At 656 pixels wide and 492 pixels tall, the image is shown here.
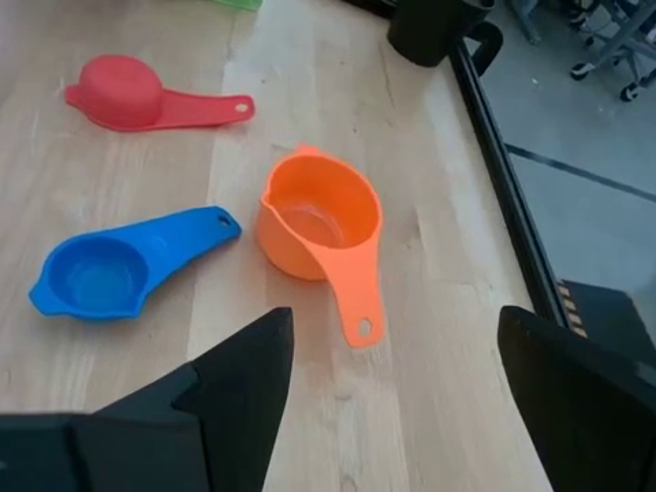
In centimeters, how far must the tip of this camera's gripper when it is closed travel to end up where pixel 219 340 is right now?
19.5

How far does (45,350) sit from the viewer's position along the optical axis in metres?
0.242

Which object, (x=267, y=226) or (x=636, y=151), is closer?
(x=267, y=226)

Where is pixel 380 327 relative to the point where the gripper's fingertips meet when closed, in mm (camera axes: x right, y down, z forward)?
(17, 32, 172)

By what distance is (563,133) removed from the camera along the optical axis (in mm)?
2633

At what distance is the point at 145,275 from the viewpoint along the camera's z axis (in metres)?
0.263

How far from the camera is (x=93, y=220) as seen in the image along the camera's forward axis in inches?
11.52

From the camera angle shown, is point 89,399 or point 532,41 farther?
point 532,41

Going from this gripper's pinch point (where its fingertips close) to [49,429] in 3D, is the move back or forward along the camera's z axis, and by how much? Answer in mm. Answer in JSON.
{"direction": "back", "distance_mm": 72}

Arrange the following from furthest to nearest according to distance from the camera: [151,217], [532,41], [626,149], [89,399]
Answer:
[532,41] → [626,149] → [151,217] → [89,399]

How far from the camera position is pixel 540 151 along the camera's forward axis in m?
2.390

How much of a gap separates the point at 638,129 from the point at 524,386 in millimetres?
3935

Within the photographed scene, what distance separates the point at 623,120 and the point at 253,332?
3.865 metres

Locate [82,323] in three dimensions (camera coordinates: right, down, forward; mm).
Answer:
(-138, 44, 256)

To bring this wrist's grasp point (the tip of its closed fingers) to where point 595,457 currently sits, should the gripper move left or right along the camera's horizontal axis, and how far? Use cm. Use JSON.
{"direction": "right", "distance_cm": 2.6}

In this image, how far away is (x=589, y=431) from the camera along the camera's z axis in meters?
0.069

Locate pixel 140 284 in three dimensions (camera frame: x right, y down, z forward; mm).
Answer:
(-108, 22, 261)

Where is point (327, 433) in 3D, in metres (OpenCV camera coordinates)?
(0.000, 0.116, 0.272)

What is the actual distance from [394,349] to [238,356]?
0.261m

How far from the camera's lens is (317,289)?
1.077 feet

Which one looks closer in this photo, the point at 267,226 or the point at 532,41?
the point at 267,226

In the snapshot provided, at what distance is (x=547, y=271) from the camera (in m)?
0.416

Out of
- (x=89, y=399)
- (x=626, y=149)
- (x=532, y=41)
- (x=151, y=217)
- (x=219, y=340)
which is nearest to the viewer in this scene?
(x=89, y=399)

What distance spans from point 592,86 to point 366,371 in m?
3.785

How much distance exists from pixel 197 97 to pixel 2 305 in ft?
0.708

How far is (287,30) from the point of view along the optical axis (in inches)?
19.71

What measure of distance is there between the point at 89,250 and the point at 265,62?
0.918 ft
